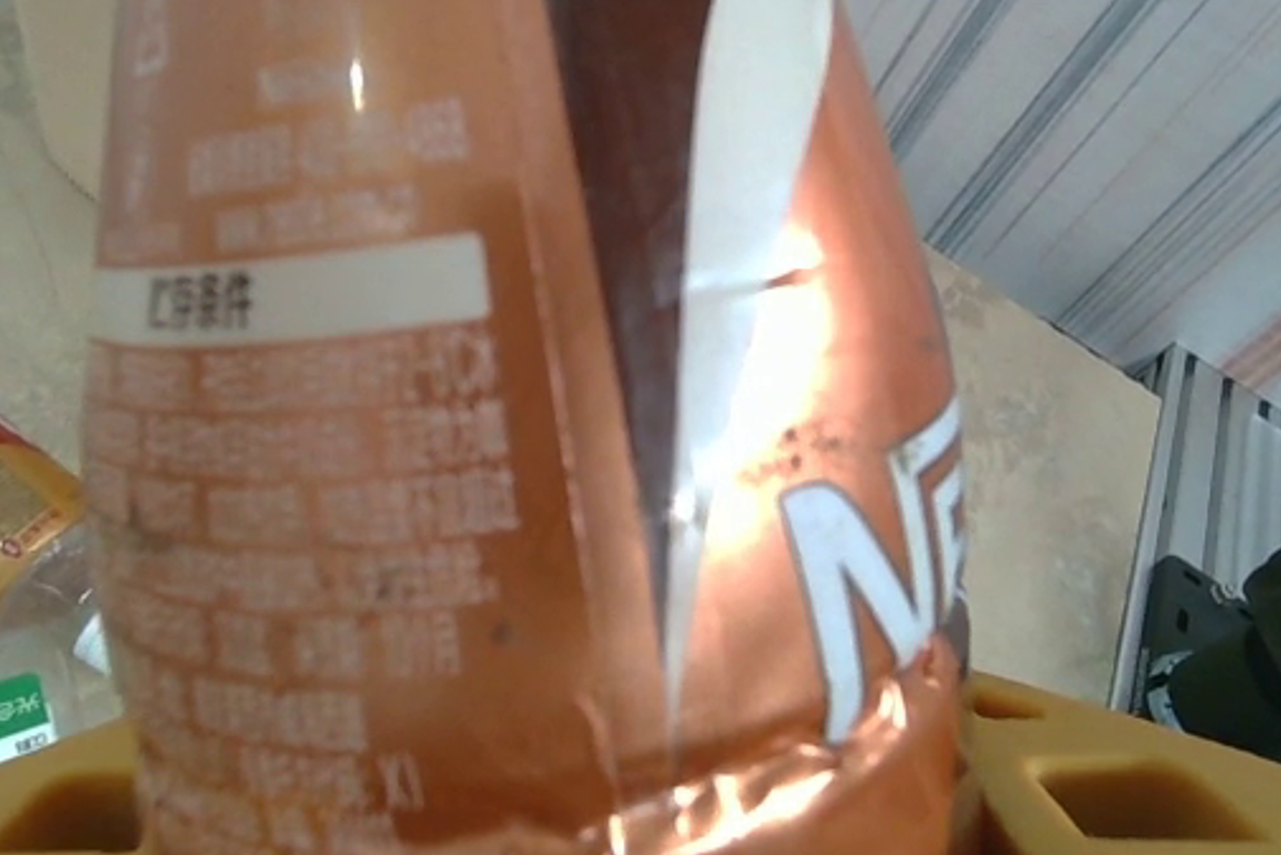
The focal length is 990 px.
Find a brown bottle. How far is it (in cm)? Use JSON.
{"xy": [521, 424], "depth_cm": 4.4}
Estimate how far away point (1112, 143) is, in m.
0.67
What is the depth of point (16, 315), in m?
0.43
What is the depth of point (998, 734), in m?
0.07
